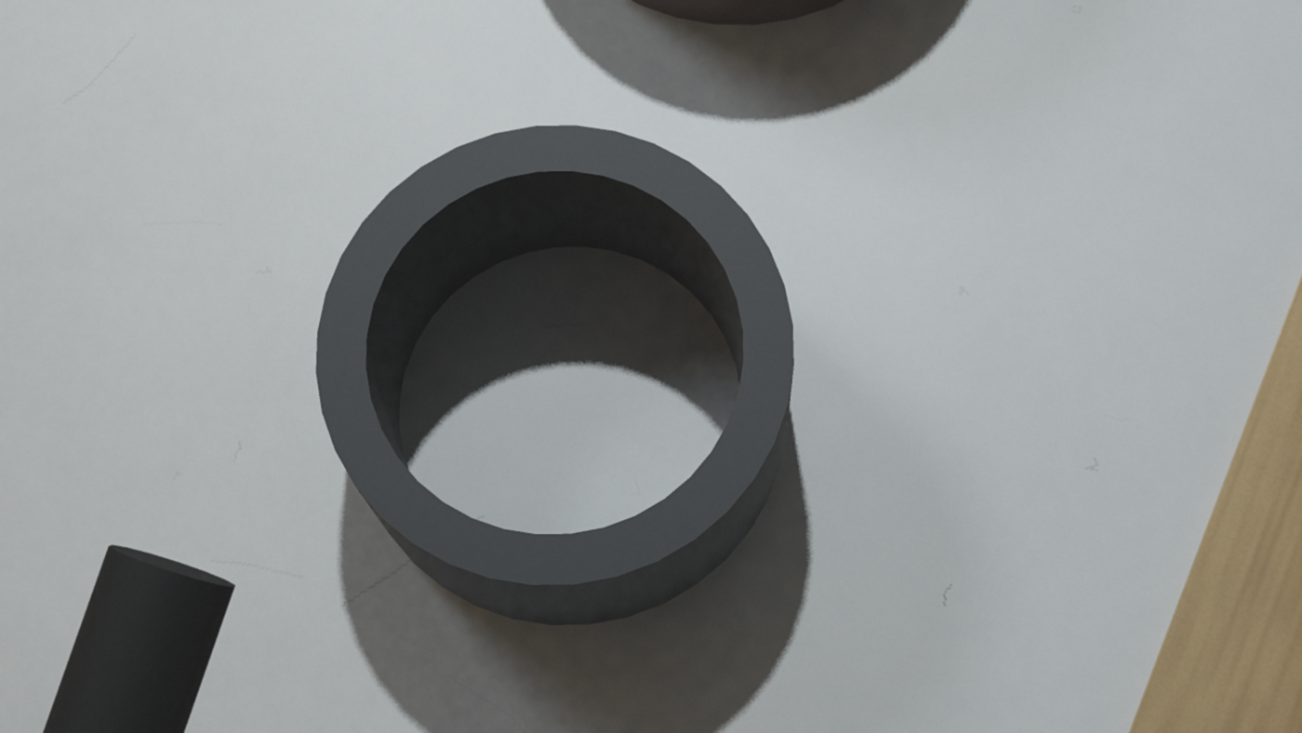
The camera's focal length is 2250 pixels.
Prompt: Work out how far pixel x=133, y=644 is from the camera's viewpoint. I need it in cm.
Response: 36.1 cm.

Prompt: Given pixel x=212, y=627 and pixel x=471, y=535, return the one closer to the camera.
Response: Pixel x=212, y=627.

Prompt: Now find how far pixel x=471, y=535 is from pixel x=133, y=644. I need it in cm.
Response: 9.4 cm.

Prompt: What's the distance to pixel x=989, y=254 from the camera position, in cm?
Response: 50.4 cm.

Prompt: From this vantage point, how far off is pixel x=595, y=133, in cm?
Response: 46.3 cm.

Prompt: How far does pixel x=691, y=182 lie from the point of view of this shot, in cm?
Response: 46.0 cm.

